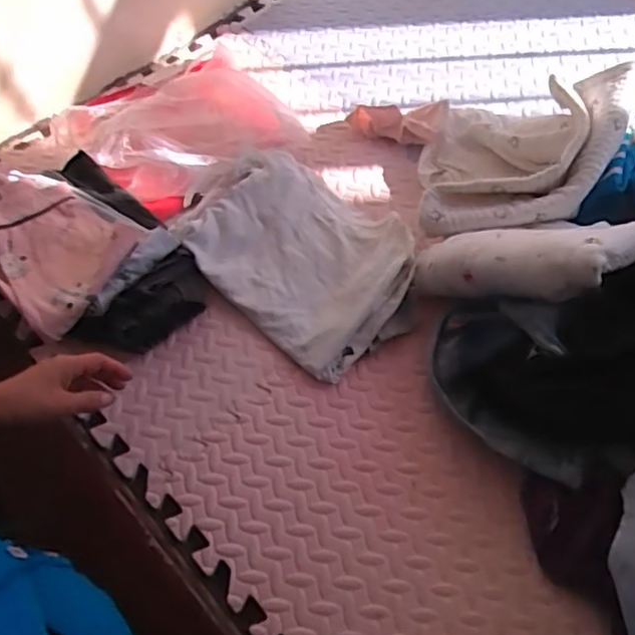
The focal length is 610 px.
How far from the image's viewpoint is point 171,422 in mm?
729

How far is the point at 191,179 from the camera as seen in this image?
0.870 metres

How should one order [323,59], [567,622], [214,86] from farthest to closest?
[323,59]
[214,86]
[567,622]

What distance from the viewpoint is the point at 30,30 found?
2.900 ft

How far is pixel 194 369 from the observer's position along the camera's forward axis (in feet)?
2.511

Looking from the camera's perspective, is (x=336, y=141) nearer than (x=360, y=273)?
No

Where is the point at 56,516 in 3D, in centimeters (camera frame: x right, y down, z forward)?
(-27.4, 20.9, 67.6)

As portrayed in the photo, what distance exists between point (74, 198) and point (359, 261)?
397 mm

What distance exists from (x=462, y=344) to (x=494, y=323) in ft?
0.145

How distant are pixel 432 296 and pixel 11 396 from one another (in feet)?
1.552

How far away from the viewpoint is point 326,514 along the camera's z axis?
66.9 cm

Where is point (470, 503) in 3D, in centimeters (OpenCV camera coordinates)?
(16.6, 19.9, 65.7)

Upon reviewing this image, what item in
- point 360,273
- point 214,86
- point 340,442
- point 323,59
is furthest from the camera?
point 323,59

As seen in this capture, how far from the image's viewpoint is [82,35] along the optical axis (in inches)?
37.05

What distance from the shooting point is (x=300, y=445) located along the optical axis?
2.326 ft

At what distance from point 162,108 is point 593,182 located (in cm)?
59.0

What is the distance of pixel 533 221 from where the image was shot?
0.750 meters

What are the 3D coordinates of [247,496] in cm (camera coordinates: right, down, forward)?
(-7.5, 19.4, 68.2)

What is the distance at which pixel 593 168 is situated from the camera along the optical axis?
28.63 inches

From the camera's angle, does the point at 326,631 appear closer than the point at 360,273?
Yes

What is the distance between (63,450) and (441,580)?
16.95 inches

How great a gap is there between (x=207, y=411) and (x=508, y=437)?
1.127 feet

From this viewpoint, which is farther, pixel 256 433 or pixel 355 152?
pixel 355 152
